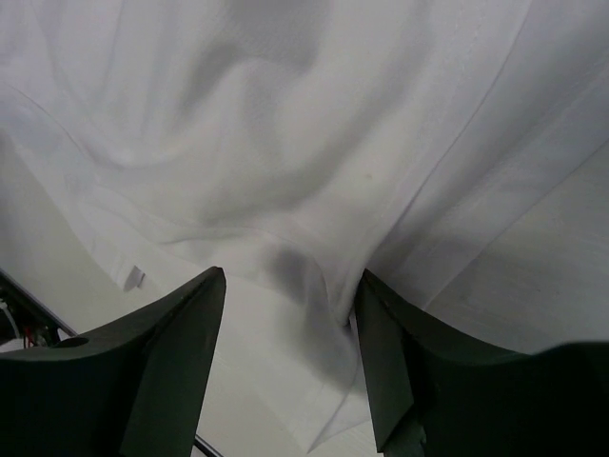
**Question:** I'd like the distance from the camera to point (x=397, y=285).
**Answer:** 14.5 centimetres

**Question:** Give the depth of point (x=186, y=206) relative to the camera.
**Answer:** 17.8 centimetres

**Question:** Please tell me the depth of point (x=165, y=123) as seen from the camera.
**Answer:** 16.7 centimetres

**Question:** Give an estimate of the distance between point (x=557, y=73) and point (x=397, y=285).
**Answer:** 8.4 centimetres

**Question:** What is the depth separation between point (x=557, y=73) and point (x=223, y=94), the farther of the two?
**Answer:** 4.9 centimetres

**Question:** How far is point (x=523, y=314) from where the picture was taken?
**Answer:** 12.7 centimetres

